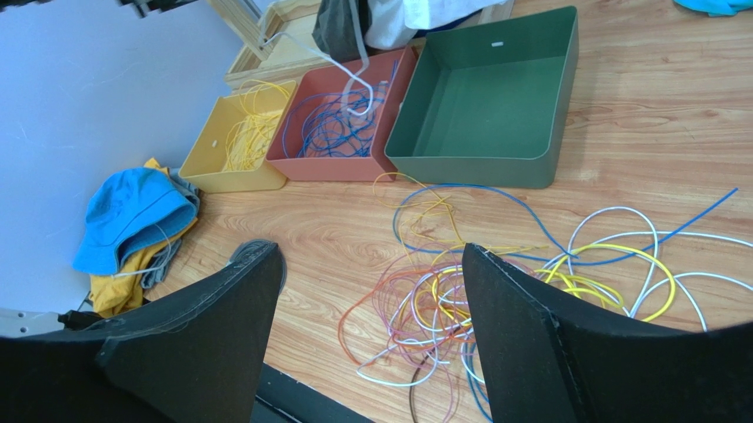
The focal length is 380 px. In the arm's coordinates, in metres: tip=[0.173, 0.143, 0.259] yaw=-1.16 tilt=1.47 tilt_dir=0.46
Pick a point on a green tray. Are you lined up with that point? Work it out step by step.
Green tray: pixel (479, 124)
Spot straight below the gripper: (503, 366)
Gap right in the picture ≈ 0.026 m (measured in the arm's xy plane; from this camera angle, the point appears left of the landing spot)
Gap up in the picture ≈ 0.284 m
Picture right, in the arm's axes = (cos(yaw), sin(yaw)) = (cos(-1.16), sin(-1.16)) = (0.399, -0.917)
Picture up, in the arm's axes = (-sin(yaw), cos(yaw)) = (0.917, 0.399)
Move = gap right × picture right + gap up × picture up = 0.026 × (0.399, -0.917) + 0.284 × (0.917, 0.399) = (0.271, 0.089) m
New position = tip + move = (0.173, 0.143) + (0.271, 0.089) = (0.444, 0.232) m
Distance to move = √(0.271² + 0.089²) = 0.285 m
Lined up (within 0.02 m)? 0.285 ≥ 0.02, so no
